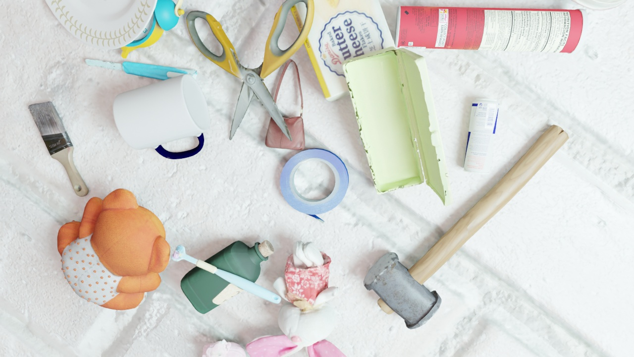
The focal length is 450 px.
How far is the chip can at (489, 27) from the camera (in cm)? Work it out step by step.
Edges: (396, 26), (581, 32)
Physical size parallel to the image plane ≈ 22.6 cm
Apparent size = √((581 - 396)² + (32 - 26)²) = 185 px
Distance from the camera = focal length × physical size / apparent size = 450 × 22.6 / 185 = 55.0 cm
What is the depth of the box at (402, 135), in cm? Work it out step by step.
Edges: (403, 48), (443, 204)
Physical size parallel to the image plane ≈ 19.4 cm
Apparent size = √((443 - 403)² + (204 - 48)²) = 161 px
Distance from the camera = focal length × physical size / apparent size = 450 × 19.4 / 161 = 54.2 cm
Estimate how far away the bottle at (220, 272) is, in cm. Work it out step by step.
Edges: (171, 258), (272, 244)
Physical size parallel to the image plane ≈ 14.2 cm
Apparent size = √((272 - 171)² + (258 - 244)²) = 102 px
Distance from the camera = focal length × physical size / apparent size = 450 × 14.2 / 102 = 62.6 cm
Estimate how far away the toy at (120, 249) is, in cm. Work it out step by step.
Edges: (74, 291), (154, 213)
Physical size parallel to the image plane ≈ 15.8 cm
Apparent size = √((154 - 74)² + (291 - 213)²) = 112 px
Distance from the camera = focal length × physical size / apparent size = 450 × 15.8 / 112 = 63.5 cm
